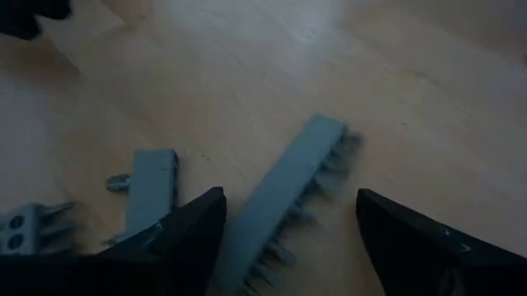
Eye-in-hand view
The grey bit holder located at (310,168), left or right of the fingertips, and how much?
Right 0.8 centimeters.

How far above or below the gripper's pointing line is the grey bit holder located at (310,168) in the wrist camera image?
Up 0.8 centimeters.

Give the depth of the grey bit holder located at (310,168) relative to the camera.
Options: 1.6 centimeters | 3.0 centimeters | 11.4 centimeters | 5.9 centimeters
11.4 centimeters

